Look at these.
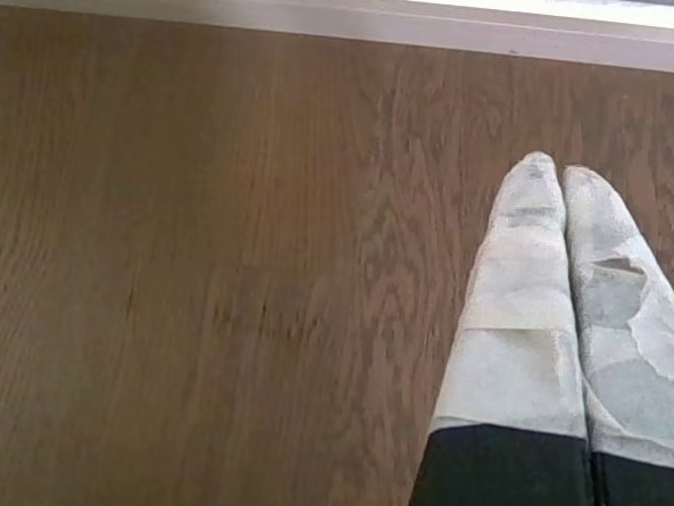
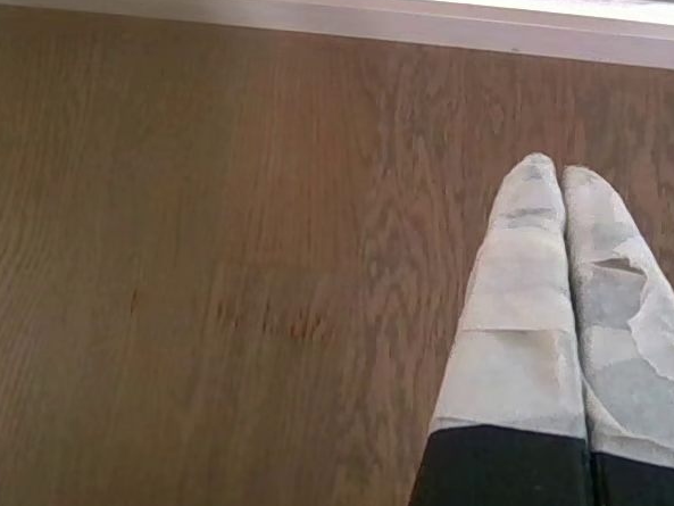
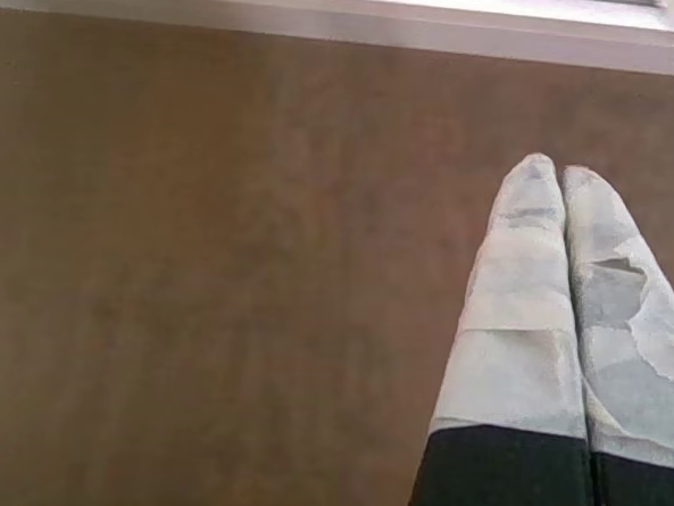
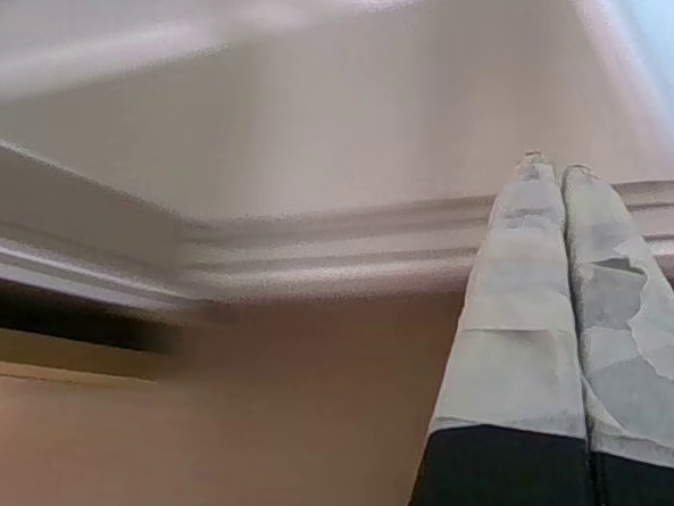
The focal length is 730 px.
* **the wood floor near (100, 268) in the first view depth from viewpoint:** 67 cm
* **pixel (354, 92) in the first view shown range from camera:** 65 cm
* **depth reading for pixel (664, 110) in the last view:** 48 cm
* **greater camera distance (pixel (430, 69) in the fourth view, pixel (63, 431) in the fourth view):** pixel (63, 431) in the fourth view
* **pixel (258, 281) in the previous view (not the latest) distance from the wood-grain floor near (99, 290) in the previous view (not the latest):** 13 cm
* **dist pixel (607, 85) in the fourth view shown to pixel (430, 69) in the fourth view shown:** 27 cm
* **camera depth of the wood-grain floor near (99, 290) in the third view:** 67 cm
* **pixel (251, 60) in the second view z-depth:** 68 cm
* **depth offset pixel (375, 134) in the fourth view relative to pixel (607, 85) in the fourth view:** 19 cm
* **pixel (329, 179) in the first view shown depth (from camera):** 64 cm
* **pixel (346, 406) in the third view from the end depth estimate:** 61 cm
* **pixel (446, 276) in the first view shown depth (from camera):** 61 cm
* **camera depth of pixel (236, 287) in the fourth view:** 115 cm
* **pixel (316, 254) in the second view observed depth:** 64 cm
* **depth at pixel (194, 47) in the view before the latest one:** 69 cm
